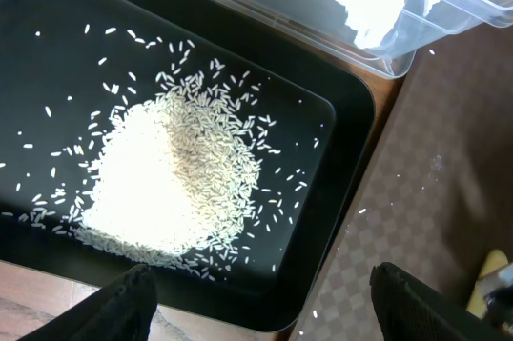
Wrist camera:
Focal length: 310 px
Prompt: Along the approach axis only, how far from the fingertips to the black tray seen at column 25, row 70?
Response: 0.136 m

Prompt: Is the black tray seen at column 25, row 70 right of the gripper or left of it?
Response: Left

